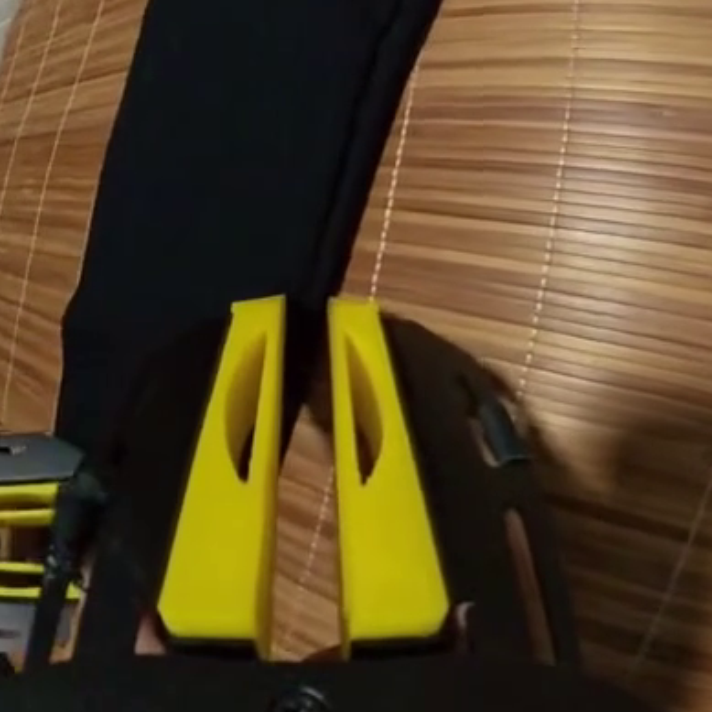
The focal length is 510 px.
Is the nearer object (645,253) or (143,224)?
(645,253)

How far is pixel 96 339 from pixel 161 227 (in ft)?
0.25

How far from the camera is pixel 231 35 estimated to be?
0.716 feet

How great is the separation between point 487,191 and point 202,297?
0.426 ft

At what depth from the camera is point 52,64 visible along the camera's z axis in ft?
1.06

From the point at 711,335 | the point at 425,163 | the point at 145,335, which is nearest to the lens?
the point at 711,335

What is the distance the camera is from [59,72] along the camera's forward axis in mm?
315

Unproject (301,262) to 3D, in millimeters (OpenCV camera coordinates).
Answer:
(-21, -36, 197)

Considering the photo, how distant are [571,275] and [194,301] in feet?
0.52

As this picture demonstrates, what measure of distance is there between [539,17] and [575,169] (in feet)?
0.20

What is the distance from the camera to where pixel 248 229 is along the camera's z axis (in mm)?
210

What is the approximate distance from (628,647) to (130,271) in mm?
270

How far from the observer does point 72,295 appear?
0.925ft

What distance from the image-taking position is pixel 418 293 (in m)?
0.18

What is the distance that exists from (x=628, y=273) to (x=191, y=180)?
19.1 centimetres

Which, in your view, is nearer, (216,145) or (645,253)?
(645,253)

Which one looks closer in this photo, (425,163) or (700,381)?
(700,381)

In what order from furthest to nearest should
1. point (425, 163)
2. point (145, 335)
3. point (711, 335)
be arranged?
point (145, 335), point (425, 163), point (711, 335)

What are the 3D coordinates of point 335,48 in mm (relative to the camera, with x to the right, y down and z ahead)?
(-7, -127, 191)

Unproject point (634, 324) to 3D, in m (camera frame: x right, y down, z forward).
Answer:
(0.085, -0.009, 0.145)

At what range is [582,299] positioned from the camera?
0.500ft

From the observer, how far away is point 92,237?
26.6 centimetres

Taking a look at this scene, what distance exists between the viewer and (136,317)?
244 millimetres
